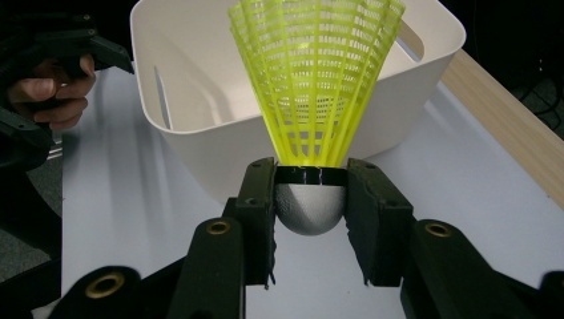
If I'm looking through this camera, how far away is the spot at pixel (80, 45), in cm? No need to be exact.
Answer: Approx. 27 cm.
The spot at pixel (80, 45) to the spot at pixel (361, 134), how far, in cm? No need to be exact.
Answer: Approx. 27 cm.
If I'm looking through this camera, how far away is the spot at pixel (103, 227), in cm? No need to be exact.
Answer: Approx. 31 cm.
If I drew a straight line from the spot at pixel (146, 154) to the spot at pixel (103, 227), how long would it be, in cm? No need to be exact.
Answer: Approx. 10 cm.
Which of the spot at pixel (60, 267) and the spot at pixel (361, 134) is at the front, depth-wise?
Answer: The spot at pixel (361, 134).
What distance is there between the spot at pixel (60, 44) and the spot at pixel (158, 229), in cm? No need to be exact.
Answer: Approx. 20 cm.
